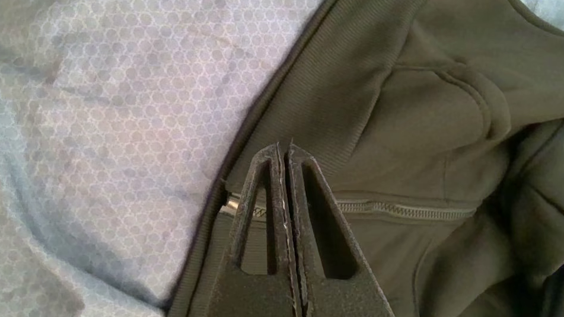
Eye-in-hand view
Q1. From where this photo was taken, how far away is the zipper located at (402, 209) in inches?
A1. 12 in.

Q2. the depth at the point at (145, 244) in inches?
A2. 9 in.

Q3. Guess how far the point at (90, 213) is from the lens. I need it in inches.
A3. 9 in.

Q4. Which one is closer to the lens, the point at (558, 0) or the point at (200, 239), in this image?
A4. The point at (200, 239).

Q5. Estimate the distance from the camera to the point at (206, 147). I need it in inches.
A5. 10 in.

